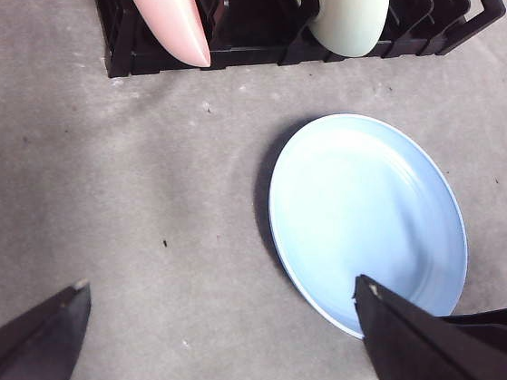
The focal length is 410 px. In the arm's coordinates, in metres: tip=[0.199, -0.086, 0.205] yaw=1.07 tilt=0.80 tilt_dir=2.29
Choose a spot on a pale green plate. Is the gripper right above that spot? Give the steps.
Pale green plate: pixel (349, 9)
Going straight down, the gripper lands at: (137, 329)
Offset right in the picture ≈ 0.115 m
Offset up in the picture ≈ 0.208 m
Picture right, in the arm's axes = (cos(yaw), sin(yaw)) = (cos(1.07), sin(1.07)) = (0.480, 0.877)
Picture up, in the arm's axes = (-sin(yaw), cos(yaw)) = (-0.877, 0.480)
Move = offset right × picture right + offset up × picture up = 0.115 × (0.480, 0.877) + 0.208 × (-0.877, 0.480) = (-0.127, 0.201) m
New position = tip + move = (0.199, -0.086) + (-0.127, 0.201) = (0.072, 0.115) m
Distance to move = √((-0.127)² + 0.201²) = 0.238 m
Lined up (within 0.02 m)? 0.238 ≥ 0.02, so no
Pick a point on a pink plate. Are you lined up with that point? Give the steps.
Pink plate: pixel (168, 14)
Going straight down, the gripper lands at: (137, 329)
Offset right in the picture ≈ -0.011 m, ignoring height (the point only appears right of the landing spot because of the viewpoint)
Offset up in the picture ≈ 0.165 m
Picture right, in the arm's axes = (cos(yaw), sin(yaw)) = (cos(1.07), sin(1.07)) = (0.480, 0.877)
Picture up, in the arm's axes = (-sin(yaw), cos(yaw)) = (-0.877, 0.480)
Move = offset right × picture right + offset up × picture up = -0.011 × (0.480, 0.877) + 0.165 × (-0.877, 0.480) = (-0.150, 0.070) m
New position = tip + move = (0.199, -0.086) + (-0.150, 0.070) = (0.049, -0.016) m
Distance to move = √((-0.150)² + 0.070²) = 0.166 m
Lined up (within 0.02 m)? 0.166 ≥ 0.02, so no
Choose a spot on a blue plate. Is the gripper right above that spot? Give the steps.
Blue plate: pixel (365, 218)
Going straight down, the gripper lands at: (137, 329)
Offset right in the picture ≈ 0.205 m
Offset up in the picture ≈ 0.102 m
Picture right, in the arm's axes = (cos(yaw), sin(yaw)) = (cos(1.07), sin(1.07)) = (0.480, 0.877)
Picture up, in the arm's axes = (-sin(yaw), cos(yaw)) = (-0.877, 0.480)
Move = offset right × picture right + offset up × picture up = 0.205 × (0.480, 0.877) + 0.102 × (-0.877, 0.480) = (0.009, 0.229) m
New position = tip + move = (0.199, -0.086) + (0.009, 0.229) = (0.208, 0.143) m
Distance to move = √(0.009² + 0.229²) = 0.229 m
Lined up (within 0.02 m)? 0.229 ≥ 0.02, so no
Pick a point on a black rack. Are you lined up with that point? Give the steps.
Black rack: pixel (254, 50)
Going straight down, the gripper lands at: (137, 329)
Offset right in the picture ≈ 0.080 m
Offset up in the picture ≈ 0.234 m
Picture right, in the arm's axes = (cos(yaw), sin(yaw)) = (cos(1.07), sin(1.07)) = (0.480, 0.877)
Picture up, in the arm's axes = (-sin(yaw), cos(yaw)) = (-0.877, 0.480)
Move = offset right × picture right + offset up × picture up = 0.080 × (0.480, 0.877) + 0.234 × (-0.877, 0.480) = (-0.167, 0.182) m
New position = tip + move = (0.199, -0.086) + (-0.167, 0.182) = (0.032, 0.096) m
Distance to move = √((-0.167)² + 0.182²) = 0.247 m
Lined up (within 0.02 m)? 0.247 ≥ 0.02, so no
